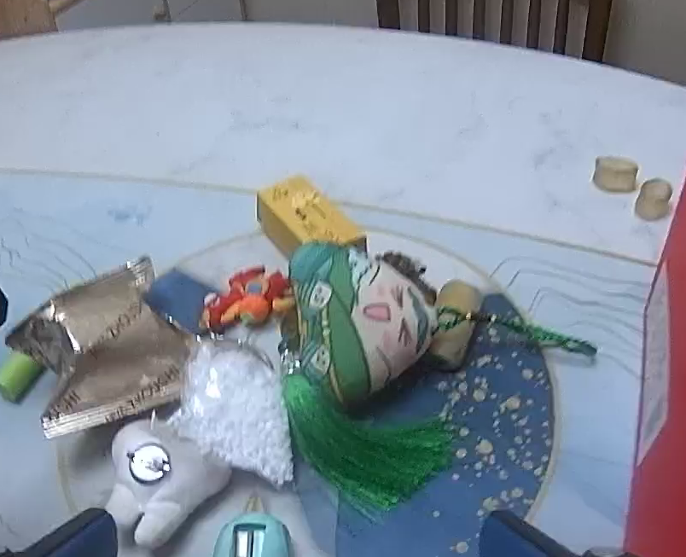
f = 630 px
[request] Please identify which of the gold foil pouch near <102, 343> and the orange toy near <244, 304> is nearest the camera. Return JSON.
[reply] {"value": "gold foil pouch"}
[request] is the white plush near <163, 479> further away than 10 centimetres from cam
Return JSON.
[reply] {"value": true}
[request] Who's farther from the camera here, the white bead bag near <235, 414> or pixel <208, 316>? Return JSON.
[reply] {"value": "pixel <208, 316>"}
[request] Pixel <47, 412> is how far from the camera, in cm? Return JSON.
[reply] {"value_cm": 26.3}
[request] the depth at pixel <472, 158>, in cm? Return JSON.
[reply] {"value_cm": 44.9}
[request] Let me know the depth of pixel <475, 182>. Report lengths in cm. Return JSON.
[reply] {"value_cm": 42.7}
[request] Estimate the distance between the camera and pixel <16, 381>. Report lengths in cm. Return JSON.
[reply] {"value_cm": 30.6}
[request] distance camera pixel <82, 449>
Report lengths in cm. Return JSON.
[reply] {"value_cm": 28.5}
